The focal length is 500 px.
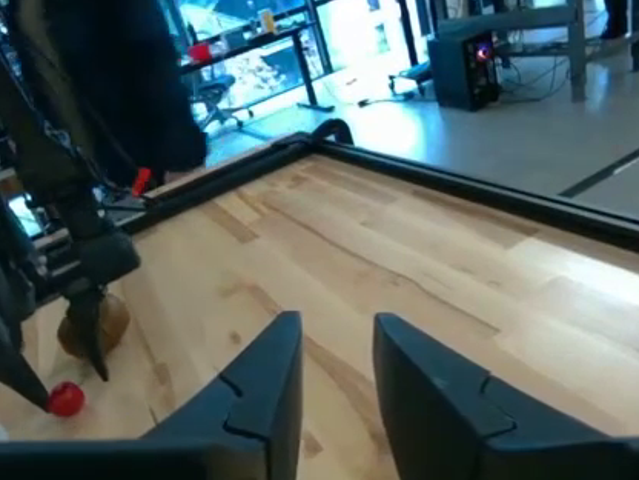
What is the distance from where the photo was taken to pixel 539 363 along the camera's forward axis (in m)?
0.316

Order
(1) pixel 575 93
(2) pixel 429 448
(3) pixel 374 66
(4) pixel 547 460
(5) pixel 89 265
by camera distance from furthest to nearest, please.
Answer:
(3) pixel 374 66, (1) pixel 575 93, (5) pixel 89 265, (2) pixel 429 448, (4) pixel 547 460

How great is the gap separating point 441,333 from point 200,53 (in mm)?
3868

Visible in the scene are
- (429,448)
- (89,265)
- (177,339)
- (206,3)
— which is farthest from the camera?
(206,3)

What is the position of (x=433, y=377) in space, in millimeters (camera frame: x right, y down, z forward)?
(17, 21, 76)

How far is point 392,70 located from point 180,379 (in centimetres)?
447.6

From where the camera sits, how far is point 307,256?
0.526 m

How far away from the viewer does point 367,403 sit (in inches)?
12.79

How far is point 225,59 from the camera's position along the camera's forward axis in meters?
3.868

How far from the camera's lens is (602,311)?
0.342m

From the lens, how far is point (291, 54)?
410.6 centimetres

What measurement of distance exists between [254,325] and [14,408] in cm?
22.3

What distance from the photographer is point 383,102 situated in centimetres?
447.6

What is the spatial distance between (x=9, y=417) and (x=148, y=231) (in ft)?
1.160

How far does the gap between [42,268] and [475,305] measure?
0.326 meters

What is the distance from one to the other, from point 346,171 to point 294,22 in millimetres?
3681

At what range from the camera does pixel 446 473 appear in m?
0.071

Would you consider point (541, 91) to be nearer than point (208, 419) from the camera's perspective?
No

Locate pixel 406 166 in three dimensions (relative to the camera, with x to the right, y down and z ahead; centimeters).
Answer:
(10.9, -9.2, 63.9)

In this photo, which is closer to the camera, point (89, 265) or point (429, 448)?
point (429, 448)

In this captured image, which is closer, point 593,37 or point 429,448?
point 429,448

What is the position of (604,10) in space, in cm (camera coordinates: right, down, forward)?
(197.8, -159.6, 355.7)

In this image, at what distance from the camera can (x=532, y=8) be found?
140.17 inches
